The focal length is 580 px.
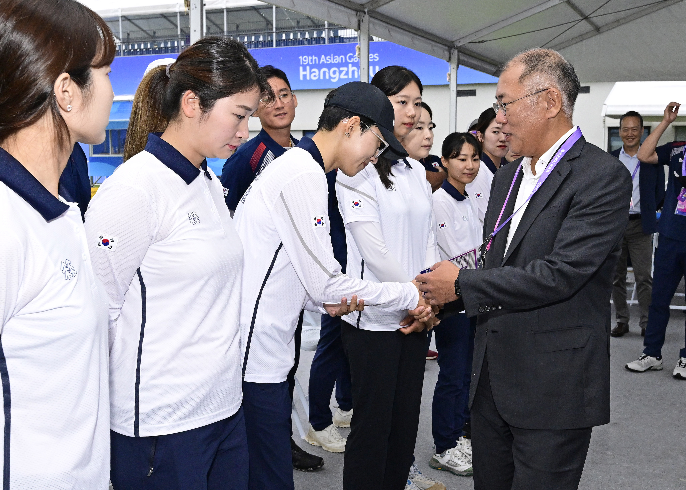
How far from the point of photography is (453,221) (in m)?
2.99

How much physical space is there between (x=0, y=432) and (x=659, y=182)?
571cm

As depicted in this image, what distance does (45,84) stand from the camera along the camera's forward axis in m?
0.86

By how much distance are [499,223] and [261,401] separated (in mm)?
896

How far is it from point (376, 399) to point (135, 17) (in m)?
3.74

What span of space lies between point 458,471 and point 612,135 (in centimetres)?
1216

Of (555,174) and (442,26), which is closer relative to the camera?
(555,174)

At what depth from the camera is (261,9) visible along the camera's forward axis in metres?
7.43

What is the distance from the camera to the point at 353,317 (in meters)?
2.07

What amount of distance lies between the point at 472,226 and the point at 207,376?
2062mm

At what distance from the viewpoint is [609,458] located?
2986 mm

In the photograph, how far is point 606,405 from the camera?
1571mm

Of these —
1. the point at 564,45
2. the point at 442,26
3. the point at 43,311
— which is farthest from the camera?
the point at 564,45

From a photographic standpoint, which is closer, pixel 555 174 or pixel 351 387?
pixel 555 174

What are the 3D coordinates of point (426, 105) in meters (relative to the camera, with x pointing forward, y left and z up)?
(3.51, -0.51, 0.85)

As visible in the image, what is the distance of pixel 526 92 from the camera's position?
5.50 ft

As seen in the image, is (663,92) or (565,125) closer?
(565,125)

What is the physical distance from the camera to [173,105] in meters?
1.39

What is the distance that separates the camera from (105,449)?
3.27 feet

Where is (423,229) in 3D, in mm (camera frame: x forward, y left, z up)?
(2330, -325, 64)

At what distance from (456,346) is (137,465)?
71.5 inches

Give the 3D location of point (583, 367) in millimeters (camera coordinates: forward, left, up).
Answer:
(1550, -647, -330)

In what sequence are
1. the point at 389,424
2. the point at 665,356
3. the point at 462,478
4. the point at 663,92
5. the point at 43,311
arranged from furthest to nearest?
the point at 663,92, the point at 665,356, the point at 462,478, the point at 389,424, the point at 43,311
